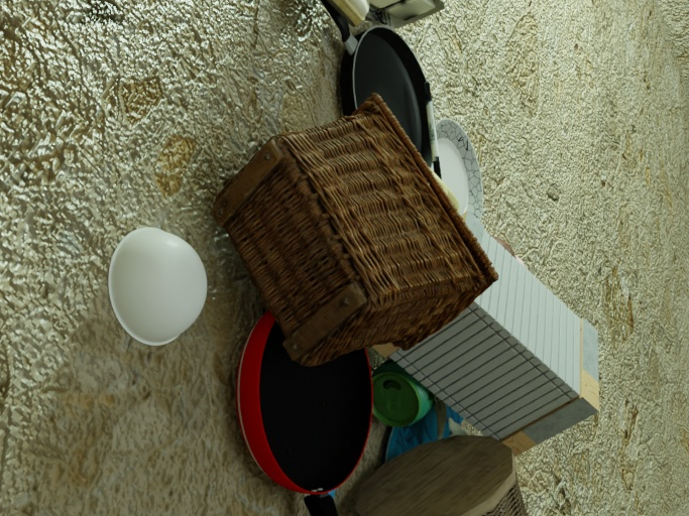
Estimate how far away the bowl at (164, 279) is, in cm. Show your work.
Edge pixels: (157, 228), (157, 345)
Physical size ≈ 10.8 cm
Size in the image = 345 − 228 = 117 px
Focal length ≈ 930 px
Depth = focal length × physical size ÷ size in the image = 930 × 10.8 ÷ 117 = 85.8 cm
